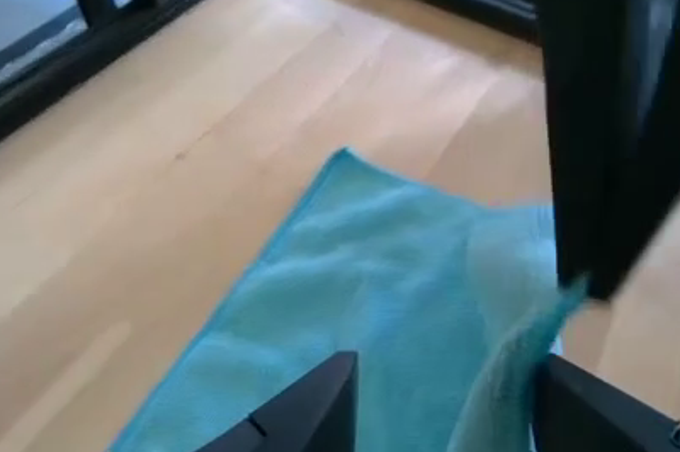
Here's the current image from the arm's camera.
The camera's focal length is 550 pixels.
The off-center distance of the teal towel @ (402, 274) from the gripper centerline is 8 millimetres to the left.
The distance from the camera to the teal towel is 313 millimetres.
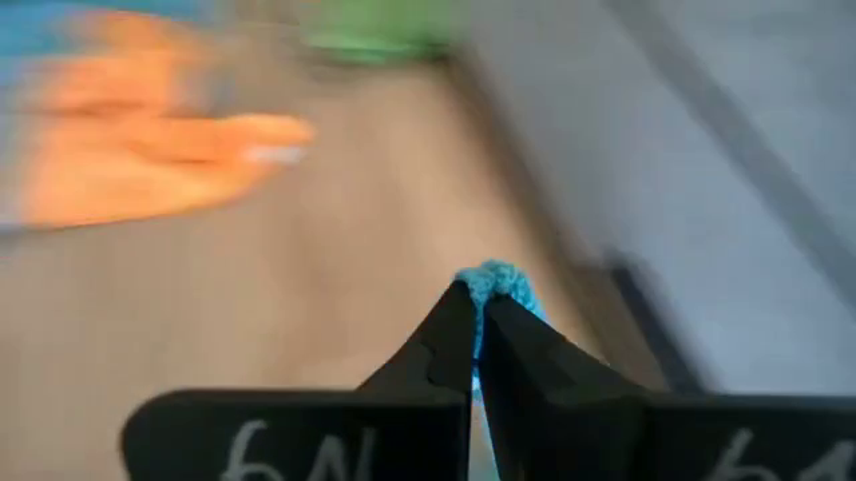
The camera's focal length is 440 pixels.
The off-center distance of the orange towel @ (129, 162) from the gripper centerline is 300 millimetres to the left.
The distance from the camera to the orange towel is 420 millimetres.
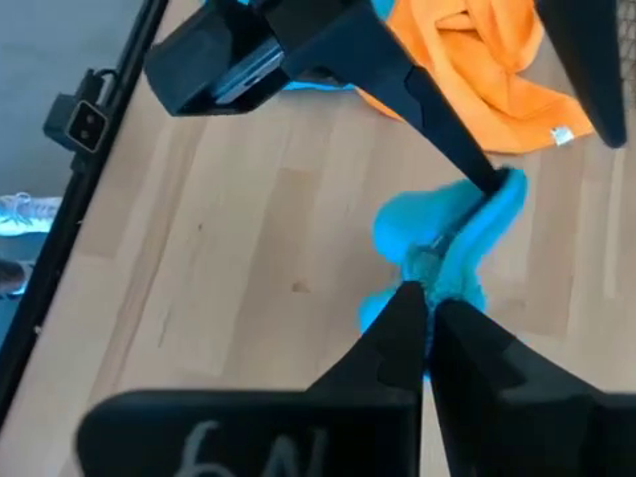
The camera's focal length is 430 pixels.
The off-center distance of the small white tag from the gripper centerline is 205 millimetres to the right.
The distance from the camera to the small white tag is 486 millimetres.
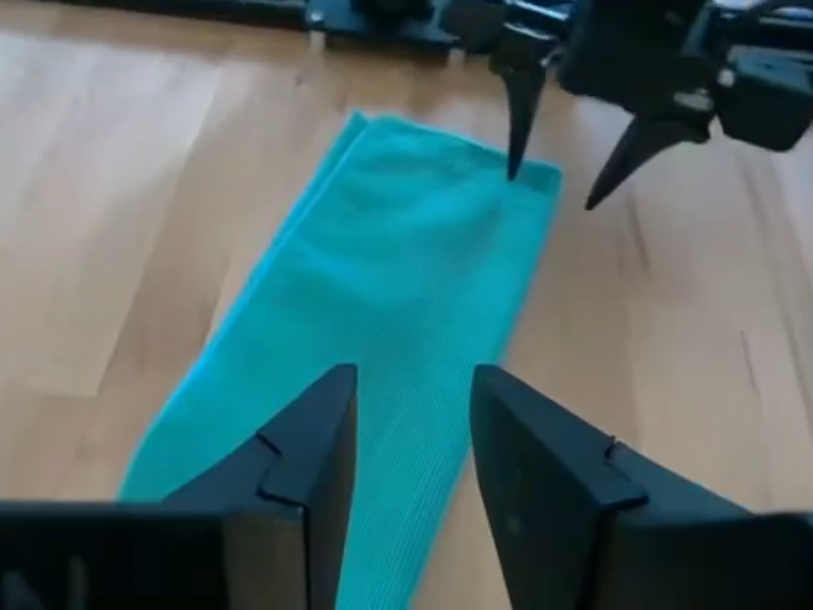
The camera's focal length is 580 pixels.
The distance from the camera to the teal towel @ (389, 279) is 336 millimetres.
